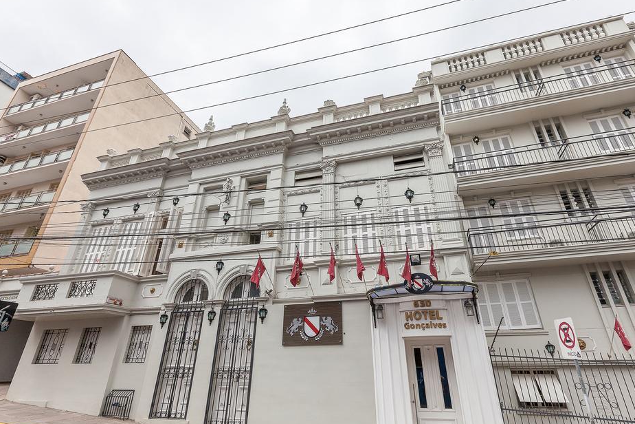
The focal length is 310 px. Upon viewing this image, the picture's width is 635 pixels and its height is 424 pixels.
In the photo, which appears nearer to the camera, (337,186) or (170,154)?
(337,186)

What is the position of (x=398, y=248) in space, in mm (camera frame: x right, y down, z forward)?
(2855, 1295, 10674)

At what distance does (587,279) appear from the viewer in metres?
9.95

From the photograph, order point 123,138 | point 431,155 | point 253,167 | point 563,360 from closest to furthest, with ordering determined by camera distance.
point 563,360 < point 431,155 < point 253,167 < point 123,138

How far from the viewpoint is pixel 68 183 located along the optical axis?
1901cm

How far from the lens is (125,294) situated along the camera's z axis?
13.1m

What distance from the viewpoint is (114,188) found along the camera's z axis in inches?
679

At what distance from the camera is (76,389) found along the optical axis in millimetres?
12165

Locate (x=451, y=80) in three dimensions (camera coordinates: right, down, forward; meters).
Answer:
(6.33, -6.21, 14.33)

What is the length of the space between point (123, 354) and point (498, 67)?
66.3 ft

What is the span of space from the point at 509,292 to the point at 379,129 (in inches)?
313

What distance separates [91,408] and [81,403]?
0.58 meters

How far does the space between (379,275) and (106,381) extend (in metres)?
11.0

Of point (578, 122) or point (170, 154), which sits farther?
point (170, 154)

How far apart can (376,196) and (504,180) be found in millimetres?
4844

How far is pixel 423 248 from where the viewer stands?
10450 mm

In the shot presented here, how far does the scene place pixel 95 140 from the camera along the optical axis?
68.4ft

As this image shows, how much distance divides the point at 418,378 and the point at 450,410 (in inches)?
42.6

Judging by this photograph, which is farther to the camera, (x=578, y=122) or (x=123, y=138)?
(x=123, y=138)

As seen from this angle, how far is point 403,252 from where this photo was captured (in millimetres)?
10310

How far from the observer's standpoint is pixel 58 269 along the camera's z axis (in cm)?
1720

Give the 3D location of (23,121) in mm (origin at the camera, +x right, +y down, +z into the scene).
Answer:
(-24442, -7506, 26492)

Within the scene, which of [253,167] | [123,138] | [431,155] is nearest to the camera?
[431,155]
